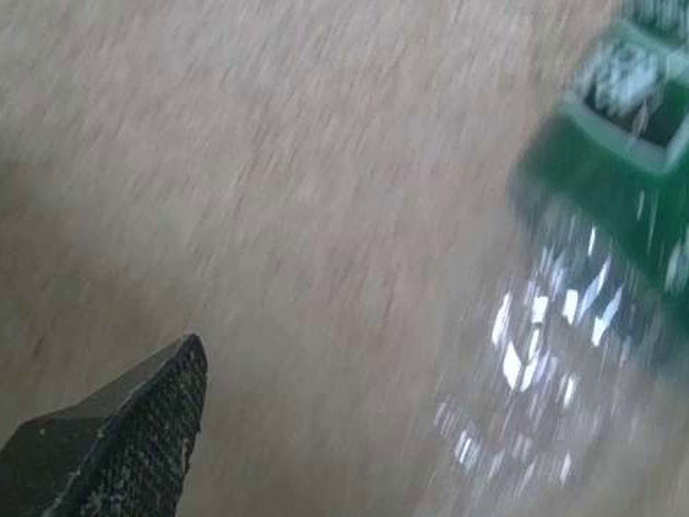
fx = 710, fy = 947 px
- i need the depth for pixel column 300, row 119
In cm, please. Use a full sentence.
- The estimated depth of pixel column 300, row 119 from the camera is 23.7 centimeters.
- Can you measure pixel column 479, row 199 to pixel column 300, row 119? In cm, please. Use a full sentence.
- Pixel column 300, row 119 lies at a distance from pixel column 479, row 199 of about 6.3 centimeters.
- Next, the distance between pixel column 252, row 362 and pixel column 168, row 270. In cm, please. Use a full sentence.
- Pixel column 168, row 270 lies at a distance from pixel column 252, row 362 of about 3.8 centimeters.
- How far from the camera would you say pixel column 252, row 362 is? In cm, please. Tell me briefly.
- Pixel column 252, row 362 is at a depth of 22.2 centimeters.
